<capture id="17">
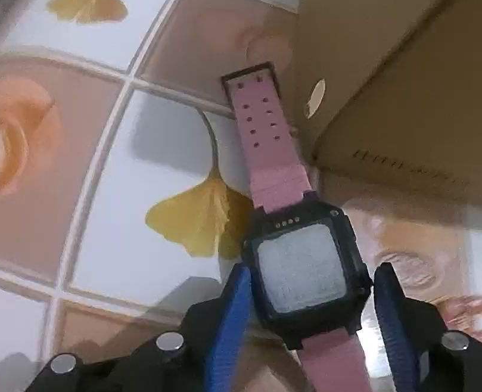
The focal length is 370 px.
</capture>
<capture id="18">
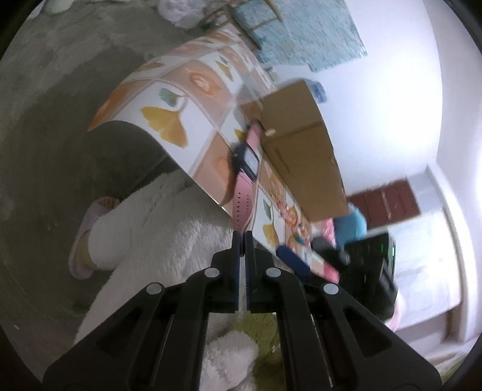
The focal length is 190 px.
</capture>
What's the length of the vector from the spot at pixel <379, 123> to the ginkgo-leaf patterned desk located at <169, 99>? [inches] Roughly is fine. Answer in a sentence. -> The segment joining the spot at pixel <379, 123> and the ginkgo-leaf patterned desk located at <169, 99> has a length of 108 in.
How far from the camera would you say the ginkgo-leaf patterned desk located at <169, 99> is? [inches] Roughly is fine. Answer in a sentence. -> Relative to the camera, the ginkgo-leaf patterned desk located at <169, 99> sits at a depth of 6 in.
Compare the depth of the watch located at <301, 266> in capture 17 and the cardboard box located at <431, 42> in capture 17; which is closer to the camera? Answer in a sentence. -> Of the watch located at <301, 266> in capture 17 and the cardboard box located at <431, 42> in capture 17, the one in front from the camera's view is the cardboard box.
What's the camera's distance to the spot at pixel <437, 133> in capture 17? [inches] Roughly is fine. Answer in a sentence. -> The z-distance from the camera to the spot at pixel <437, 133> in capture 17 is 5 in.
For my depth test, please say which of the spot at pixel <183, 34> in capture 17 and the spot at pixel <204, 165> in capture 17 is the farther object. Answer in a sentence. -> Of the pair the spot at pixel <183, 34> in capture 17 and the spot at pixel <204, 165> in capture 17, the one farther out is the spot at pixel <183, 34> in capture 17.
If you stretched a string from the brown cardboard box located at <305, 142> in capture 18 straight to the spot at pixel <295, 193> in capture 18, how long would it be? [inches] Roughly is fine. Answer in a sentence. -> The 3D distance between the brown cardboard box located at <305, 142> in capture 18 and the spot at pixel <295, 193> in capture 18 comes to 6 in.
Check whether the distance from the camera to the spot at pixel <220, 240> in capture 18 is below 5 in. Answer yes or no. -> no
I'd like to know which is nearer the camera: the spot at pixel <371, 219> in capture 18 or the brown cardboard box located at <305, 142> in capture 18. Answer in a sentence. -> Of the spot at pixel <371, 219> in capture 18 and the brown cardboard box located at <305, 142> in capture 18, nearest the camera position is the brown cardboard box located at <305, 142> in capture 18.
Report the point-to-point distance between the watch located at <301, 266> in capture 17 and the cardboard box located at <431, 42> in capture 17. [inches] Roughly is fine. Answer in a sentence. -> In the real scene, the watch located at <301, 266> in capture 17 and the cardboard box located at <431, 42> in capture 17 are separated by 3 in, point to point.
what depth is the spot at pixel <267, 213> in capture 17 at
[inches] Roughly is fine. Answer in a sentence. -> The spot at pixel <267, 213> in capture 17 has a depth from the camera of 5 in.
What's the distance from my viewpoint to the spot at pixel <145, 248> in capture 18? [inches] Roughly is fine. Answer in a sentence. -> Along the camera's viewing axis, the spot at pixel <145, 248> in capture 18 is 7 in out.
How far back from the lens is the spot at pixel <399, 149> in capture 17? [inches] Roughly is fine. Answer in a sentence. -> The z-distance from the camera to the spot at pixel <399, 149> in capture 17 is 6 in.
